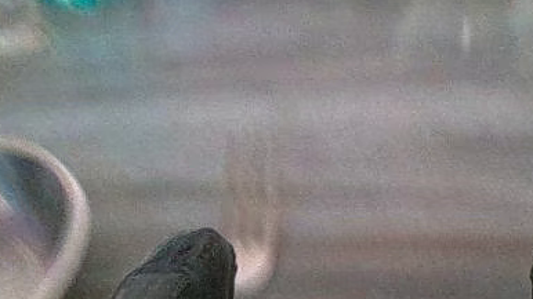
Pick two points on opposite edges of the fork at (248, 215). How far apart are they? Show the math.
Actual size ≈ 2.0 cm
Edge pixels: (223, 214), (279, 217)
Apparent size = √((279 − 223)² + (217 − 214)²) = 56 px
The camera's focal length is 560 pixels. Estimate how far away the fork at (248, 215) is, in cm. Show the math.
Distance = focal length × actual size ÷ apparent size = 560 × 2.0 ÷ 56 = 20.0 cm
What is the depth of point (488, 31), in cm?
30.5
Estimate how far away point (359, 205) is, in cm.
19.4
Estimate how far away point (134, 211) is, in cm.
19.4
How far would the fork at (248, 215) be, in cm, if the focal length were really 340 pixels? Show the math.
Distance = focal length × actual size ÷ apparent size = 340 × 2.0 ÷ 56 = 12.1 cm
